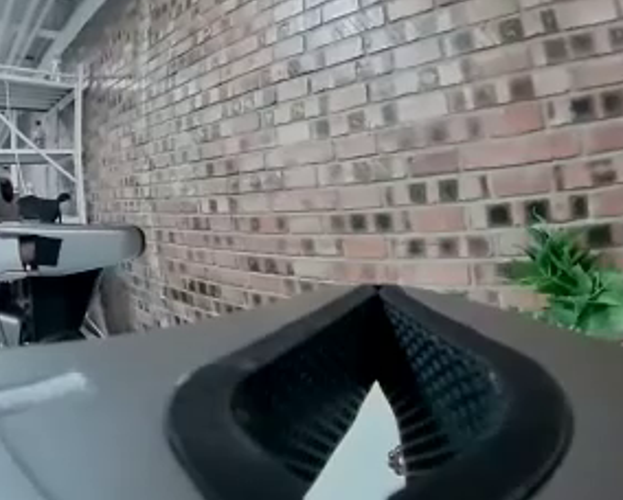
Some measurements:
Please tell me whether the spot at pixel column 617, row 3 or the spot at pixel column 176, row 233 is farther from the camera.
Options: the spot at pixel column 617, row 3 | the spot at pixel column 176, row 233
=> the spot at pixel column 176, row 233
Please tell me whether the spot at pixel column 336, row 387 or the spot at pixel column 194, row 29 is farther from the camera.
Options: the spot at pixel column 336, row 387 | the spot at pixel column 194, row 29
=> the spot at pixel column 194, row 29
Please tell me whether the spot at pixel column 205, row 253 or the spot at pixel column 558, row 202 is farther from the camera.
Options: the spot at pixel column 558, row 202 | the spot at pixel column 205, row 253
=> the spot at pixel column 205, row 253
What's the length of the vector from the spot at pixel column 106, row 7 to the spot at pixel column 194, row 29?
Options: 116.5cm | 239.7cm | 56.6cm
=> 116.5cm
Estimate depth: the spot at pixel column 106, row 7.
Options: 340.8cm | 231.5cm | 157.3cm | 501.7cm
=> 157.3cm
Now find how far the spot at pixel column 205, row 253 is from the spot at pixel column 336, row 387.
Options: 118.9cm | 81.9cm | 172.7cm
=> 118.9cm
how far is it the spot at pixel column 176, row 233 to the spot at pixel column 558, row 202
Options: 215.6cm | 365.3cm | 619.0cm | 127.3cm
=> 127.3cm
